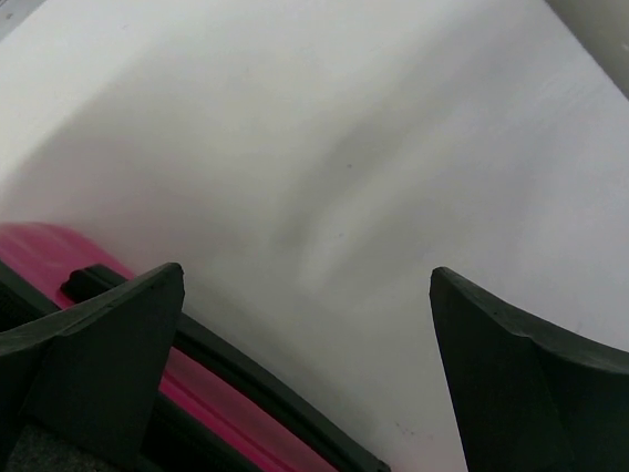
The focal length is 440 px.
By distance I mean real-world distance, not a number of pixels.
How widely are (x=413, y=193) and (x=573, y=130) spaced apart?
104 millimetres

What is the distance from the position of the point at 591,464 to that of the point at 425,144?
0.223m

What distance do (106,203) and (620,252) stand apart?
325 millimetres

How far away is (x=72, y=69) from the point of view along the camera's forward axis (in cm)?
28.1

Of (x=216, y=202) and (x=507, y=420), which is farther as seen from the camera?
(x=216, y=202)

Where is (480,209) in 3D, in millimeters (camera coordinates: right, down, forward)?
(102, -16, 266)

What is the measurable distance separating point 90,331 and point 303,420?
0.200 metres

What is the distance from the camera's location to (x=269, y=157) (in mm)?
274

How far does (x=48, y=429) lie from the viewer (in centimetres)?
8.0

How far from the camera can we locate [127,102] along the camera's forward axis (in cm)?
28.0

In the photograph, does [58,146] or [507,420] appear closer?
[507,420]

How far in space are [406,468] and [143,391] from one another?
218mm

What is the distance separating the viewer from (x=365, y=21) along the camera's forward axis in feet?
0.868

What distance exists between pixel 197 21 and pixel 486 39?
0.597 ft

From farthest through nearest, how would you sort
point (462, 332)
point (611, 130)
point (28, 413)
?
1. point (611, 130)
2. point (462, 332)
3. point (28, 413)

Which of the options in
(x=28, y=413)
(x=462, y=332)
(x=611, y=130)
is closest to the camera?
(x=28, y=413)

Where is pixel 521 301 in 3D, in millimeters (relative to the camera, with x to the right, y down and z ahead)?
(128, 41, 267)

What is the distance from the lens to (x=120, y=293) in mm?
114

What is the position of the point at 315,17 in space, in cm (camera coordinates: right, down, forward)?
(0.0, -13.7, 26.7)

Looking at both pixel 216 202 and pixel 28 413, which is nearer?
pixel 28 413

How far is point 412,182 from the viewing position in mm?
268

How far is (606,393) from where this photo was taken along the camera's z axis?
57 mm

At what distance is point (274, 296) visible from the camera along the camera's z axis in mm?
279
